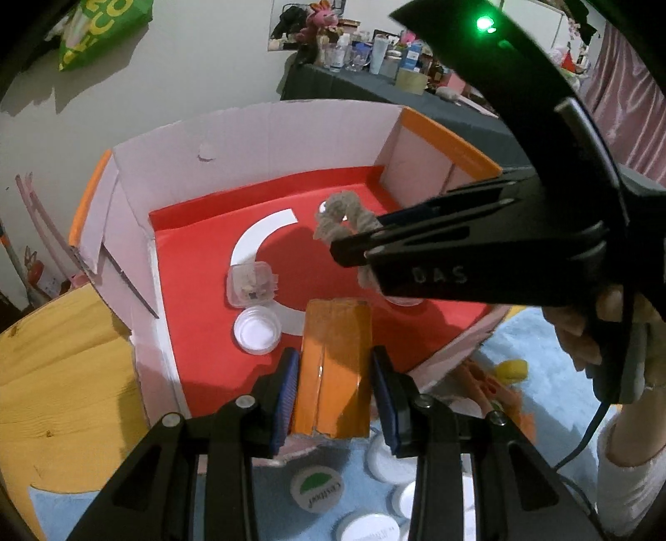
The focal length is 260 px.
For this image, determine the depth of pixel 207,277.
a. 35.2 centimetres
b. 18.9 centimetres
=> b
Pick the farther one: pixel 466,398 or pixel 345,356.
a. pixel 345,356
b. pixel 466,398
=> b
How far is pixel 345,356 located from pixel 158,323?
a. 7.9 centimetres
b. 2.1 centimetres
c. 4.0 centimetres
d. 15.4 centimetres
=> d
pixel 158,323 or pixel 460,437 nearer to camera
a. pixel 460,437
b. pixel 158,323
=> a
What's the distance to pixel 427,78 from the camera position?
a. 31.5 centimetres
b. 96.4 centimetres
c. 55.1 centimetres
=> c
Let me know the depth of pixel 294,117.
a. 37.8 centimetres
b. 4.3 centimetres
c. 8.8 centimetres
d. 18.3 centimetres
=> d
